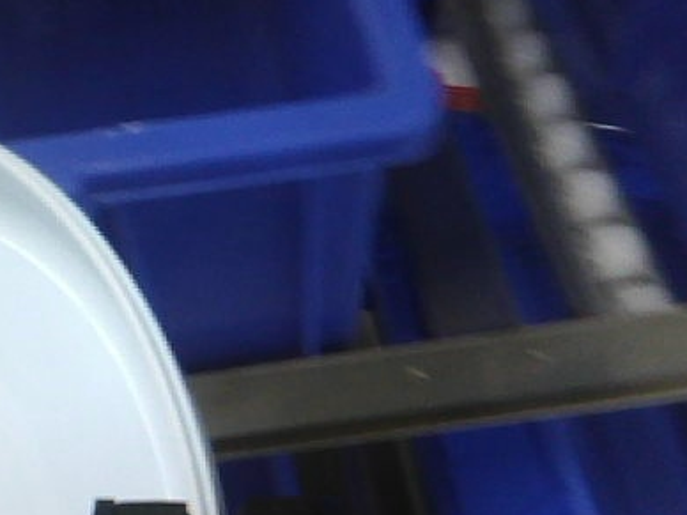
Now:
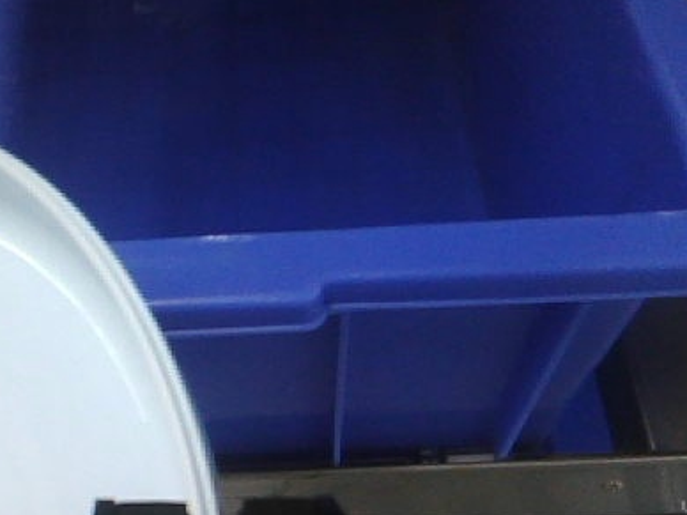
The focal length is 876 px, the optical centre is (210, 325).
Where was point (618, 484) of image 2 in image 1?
[410, 365]
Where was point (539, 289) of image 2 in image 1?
[261, 165]
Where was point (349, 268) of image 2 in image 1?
[104, 159]
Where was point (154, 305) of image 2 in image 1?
out of view
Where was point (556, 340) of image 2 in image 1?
[306, 222]
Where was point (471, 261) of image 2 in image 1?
[203, 145]
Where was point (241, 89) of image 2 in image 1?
[76, 58]
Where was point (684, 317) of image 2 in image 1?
[461, 221]
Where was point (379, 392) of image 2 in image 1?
[180, 291]
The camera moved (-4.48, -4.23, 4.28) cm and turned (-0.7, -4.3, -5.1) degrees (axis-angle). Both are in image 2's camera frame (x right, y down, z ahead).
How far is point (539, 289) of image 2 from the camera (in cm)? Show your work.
Same point in image 1: (261, 165)
Lens distortion: small
Corrected for the turn = (261, 165) rotated by (0.7, 4.3, 5.1) degrees = (342, 161)
Disparity in x = 342 − 539 = -197 px
Pixels from centre = 342 − 210 = 132 px
Depth = (focal length × move right − pixels from centre × move ahead) / disparity = (876 × (-4.48) − 132 × 4.28) / (-197) = (-3924.48 − 564.96) / (-197) = -4489.44 / (-197) = 22.8 cm
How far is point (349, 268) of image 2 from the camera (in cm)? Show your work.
Same point in image 1: (104, 159)
Lens distortion: small
Corrected for the turn = (104, 159) rotated by (0.7, 4.3, 5.1) degrees = (186, 143)
Disparity in x = 186 − 349 = -163 px
Pixels from centre = 186 − 210 = -24 px
Depth = (focal length × move right − pixels from centre × move ahead) / disparity = (876 × (-4.48) − (-24) × 4.28) / (-163) = (-3924.48 − (-102.72)) / (-163) = -3821.76 / (-163) = 23.4 cm
